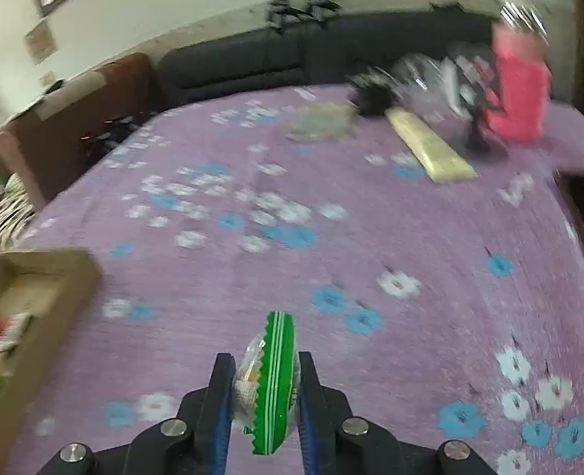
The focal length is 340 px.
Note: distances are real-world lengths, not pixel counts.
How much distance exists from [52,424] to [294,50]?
1.45 meters

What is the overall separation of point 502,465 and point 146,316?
263 millimetres

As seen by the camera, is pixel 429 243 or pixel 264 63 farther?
pixel 264 63

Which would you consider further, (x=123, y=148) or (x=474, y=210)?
(x=123, y=148)

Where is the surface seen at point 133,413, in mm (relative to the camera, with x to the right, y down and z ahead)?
(-102, 112, 175)

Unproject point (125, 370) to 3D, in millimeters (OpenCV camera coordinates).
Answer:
(-119, 94, 203)

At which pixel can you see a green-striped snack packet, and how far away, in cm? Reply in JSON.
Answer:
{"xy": [274, 391], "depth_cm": 8.7}

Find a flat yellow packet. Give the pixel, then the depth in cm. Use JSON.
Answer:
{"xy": [431, 149], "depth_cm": 32.3}

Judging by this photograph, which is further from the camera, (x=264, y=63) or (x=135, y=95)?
(x=135, y=95)

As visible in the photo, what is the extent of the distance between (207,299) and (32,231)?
382 millimetres

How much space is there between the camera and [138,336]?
8.92 inches

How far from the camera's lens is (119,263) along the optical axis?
0.987ft

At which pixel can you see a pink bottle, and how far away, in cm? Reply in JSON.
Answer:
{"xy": [518, 87], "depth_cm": 28.7}

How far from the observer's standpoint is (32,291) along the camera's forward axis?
294 millimetres

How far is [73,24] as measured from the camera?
1.52 m

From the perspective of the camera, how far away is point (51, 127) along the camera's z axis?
109.2 cm

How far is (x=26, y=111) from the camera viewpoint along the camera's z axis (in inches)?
38.51

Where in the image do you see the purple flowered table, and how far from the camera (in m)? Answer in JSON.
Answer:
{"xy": [374, 245], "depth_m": 0.253}

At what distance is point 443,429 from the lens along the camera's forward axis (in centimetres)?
13.9

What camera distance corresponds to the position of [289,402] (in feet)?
0.29

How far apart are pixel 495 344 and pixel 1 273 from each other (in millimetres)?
528
